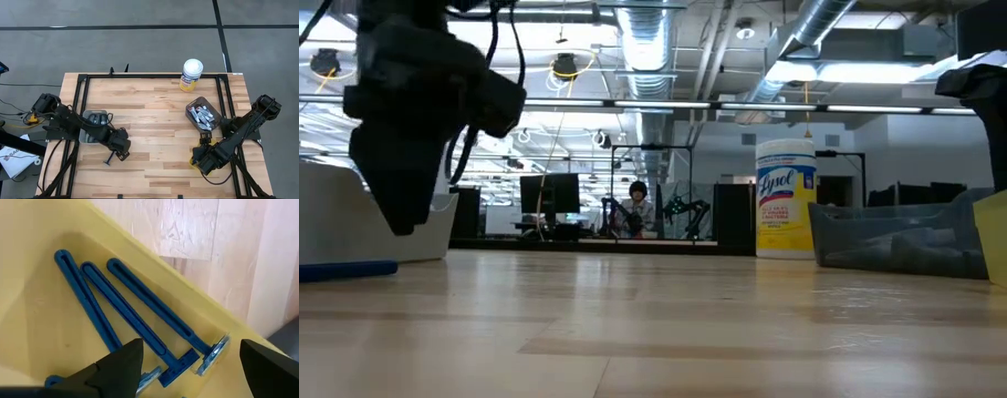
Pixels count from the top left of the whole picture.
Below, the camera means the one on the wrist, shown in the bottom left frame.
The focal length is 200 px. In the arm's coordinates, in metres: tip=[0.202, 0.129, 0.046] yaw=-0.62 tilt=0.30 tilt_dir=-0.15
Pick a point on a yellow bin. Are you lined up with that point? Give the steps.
Yellow bin: at (29, 317)
Going straight down, the gripper lands at: (168, 320)
Offset right in the image ≈ -0.098 m
Offset up in the image ≈ 0.008 m
Image right, in the arm's axes = (cos(yaw), sin(yaw)) = (cos(-0.62), sin(-0.62)) = (0.814, -0.581)
Image up, in the arm's axes = (-sin(yaw), cos(yaw)) = (0.581, 0.814)
Move = offset right * image right + offset up * image up = -0.098 * (0.814, -0.581) + 0.008 * (0.581, 0.814) = (-0.075, 0.063) m
Goal = tip + move = (0.202, 0.129) + (-0.075, 0.063) = (0.127, 0.192) m
Distance to move = sqrt((-0.075)^2 + 0.063^2) = 0.098 m
Lined up (within 0.02 m)? 0.098 >= 0.02, so no
